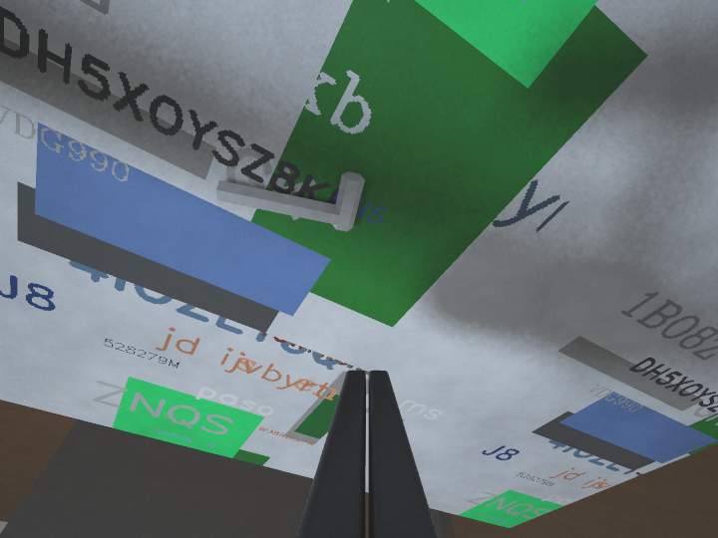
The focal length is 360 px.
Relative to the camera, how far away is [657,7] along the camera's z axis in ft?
0.38

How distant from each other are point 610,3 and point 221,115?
0.14 meters

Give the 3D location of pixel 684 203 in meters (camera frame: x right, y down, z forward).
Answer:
(0.143, -0.029, 0.157)

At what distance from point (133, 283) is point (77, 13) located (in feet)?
0.39

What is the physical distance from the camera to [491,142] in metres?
0.14

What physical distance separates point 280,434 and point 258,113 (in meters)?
0.24

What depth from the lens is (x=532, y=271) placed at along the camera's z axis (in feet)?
0.59

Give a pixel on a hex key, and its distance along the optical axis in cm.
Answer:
(297,204), 15.1 cm

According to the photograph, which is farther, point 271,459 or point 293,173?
point 271,459

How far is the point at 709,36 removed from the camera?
120 millimetres

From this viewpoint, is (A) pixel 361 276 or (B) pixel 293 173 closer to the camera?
(B) pixel 293 173

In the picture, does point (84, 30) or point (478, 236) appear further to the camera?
point (478, 236)

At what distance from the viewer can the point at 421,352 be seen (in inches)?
8.66

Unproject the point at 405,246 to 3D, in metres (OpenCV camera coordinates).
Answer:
(0.022, -0.011, 0.172)

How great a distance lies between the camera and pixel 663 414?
0.26 meters

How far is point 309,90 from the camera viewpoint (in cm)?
13.1

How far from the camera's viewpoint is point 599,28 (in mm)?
118

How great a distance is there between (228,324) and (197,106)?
0.12m
